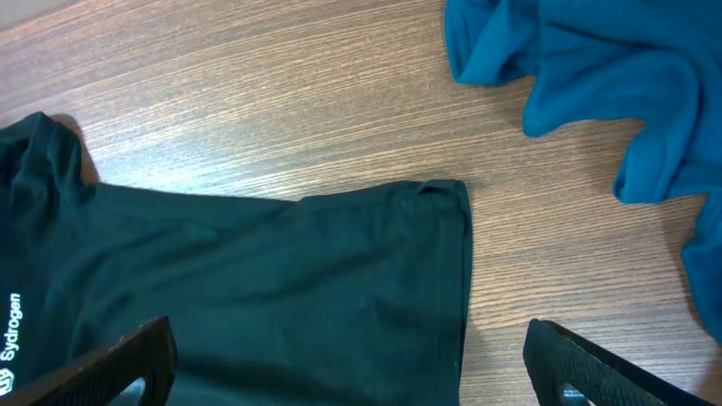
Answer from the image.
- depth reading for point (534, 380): 9.2 centimeters.
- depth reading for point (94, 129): 35.2 centimeters.
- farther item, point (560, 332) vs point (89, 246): Point (89, 246).
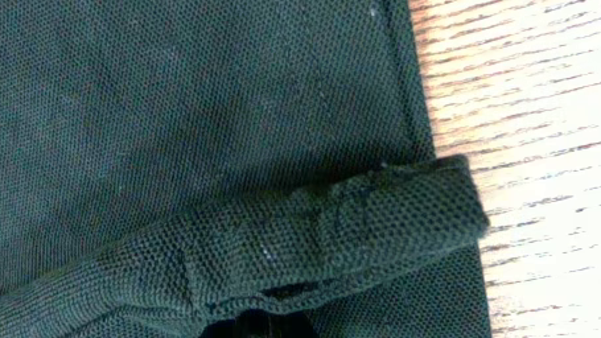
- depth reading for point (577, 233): 8.8 centimeters.
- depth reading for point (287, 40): 8.2 centimeters.
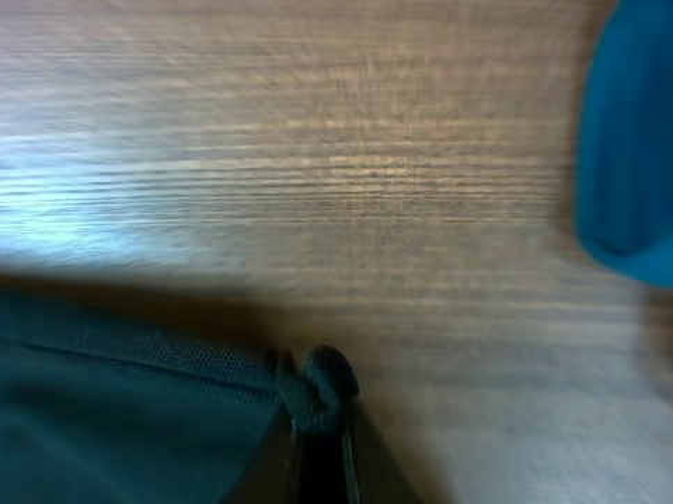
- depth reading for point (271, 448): 6.9 centimeters.
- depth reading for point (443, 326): 14.0 centimeters.
